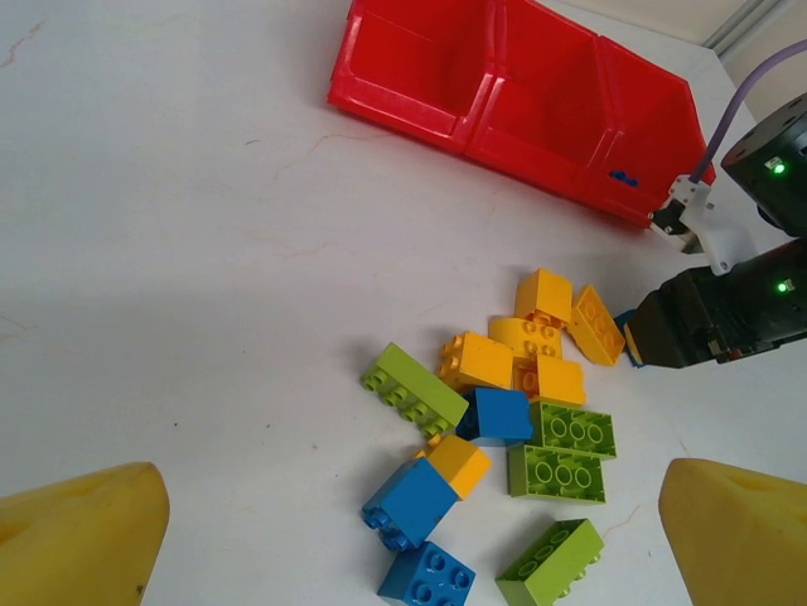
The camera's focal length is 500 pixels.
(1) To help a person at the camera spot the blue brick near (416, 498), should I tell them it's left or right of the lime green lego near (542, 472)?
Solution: Left
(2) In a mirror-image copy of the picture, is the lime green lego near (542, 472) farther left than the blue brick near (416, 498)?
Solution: Yes
